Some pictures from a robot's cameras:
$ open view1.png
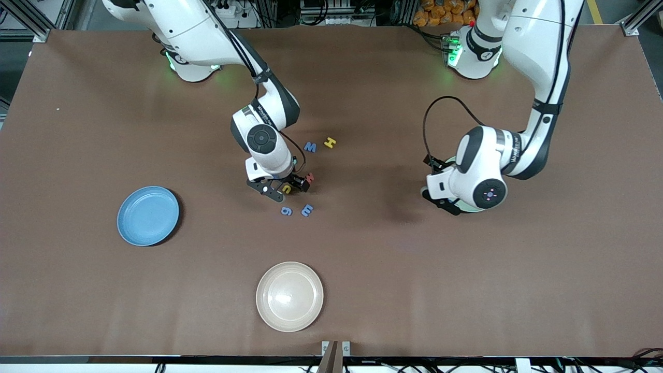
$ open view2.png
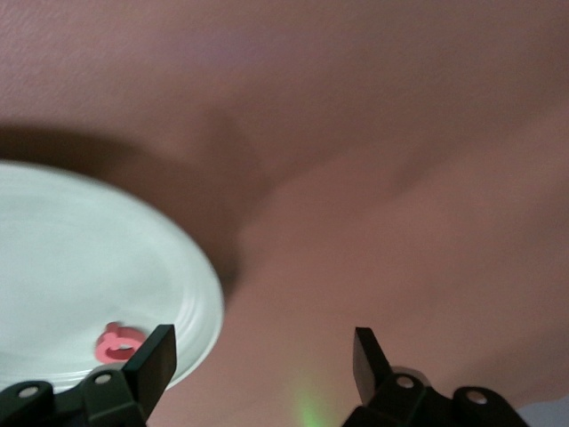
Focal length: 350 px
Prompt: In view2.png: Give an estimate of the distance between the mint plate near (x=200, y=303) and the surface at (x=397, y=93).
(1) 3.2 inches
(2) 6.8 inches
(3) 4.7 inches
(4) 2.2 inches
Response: (2) 6.8 inches

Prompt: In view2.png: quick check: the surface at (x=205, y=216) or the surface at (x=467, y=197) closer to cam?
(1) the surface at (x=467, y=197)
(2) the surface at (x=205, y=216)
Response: (2) the surface at (x=205, y=216)

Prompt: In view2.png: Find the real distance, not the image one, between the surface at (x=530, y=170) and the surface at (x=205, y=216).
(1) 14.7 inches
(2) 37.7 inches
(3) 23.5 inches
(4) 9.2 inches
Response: (4) 9.2 inches

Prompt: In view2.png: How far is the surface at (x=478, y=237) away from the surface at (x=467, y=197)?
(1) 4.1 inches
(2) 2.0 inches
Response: (2) 2.0 inches

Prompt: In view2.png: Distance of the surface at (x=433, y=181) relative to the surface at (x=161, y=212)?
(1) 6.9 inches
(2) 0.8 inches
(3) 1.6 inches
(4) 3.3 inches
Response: (1) 6.9 inches

